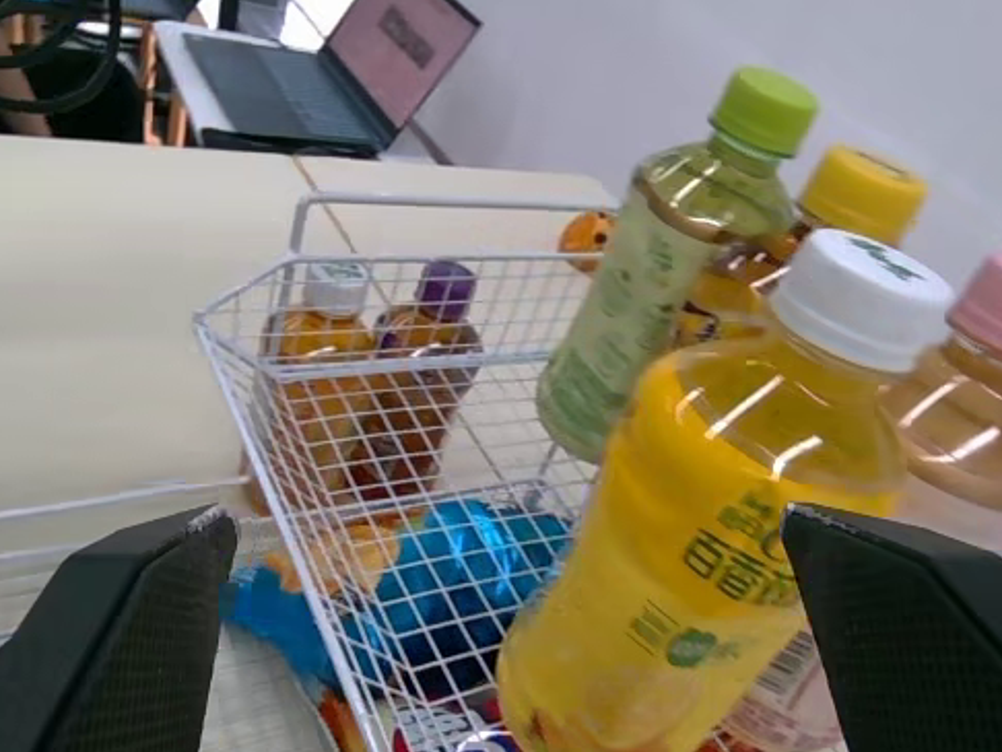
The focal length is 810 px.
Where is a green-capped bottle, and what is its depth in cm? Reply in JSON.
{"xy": [708, 194], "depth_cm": 26.2}
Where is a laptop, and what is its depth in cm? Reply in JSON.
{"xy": [341, 99], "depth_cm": 121.3}
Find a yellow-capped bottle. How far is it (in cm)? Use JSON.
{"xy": [671, 606], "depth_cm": 17.4}
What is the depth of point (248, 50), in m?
1.258
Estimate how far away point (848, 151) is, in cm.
21.8
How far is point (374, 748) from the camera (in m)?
0.190
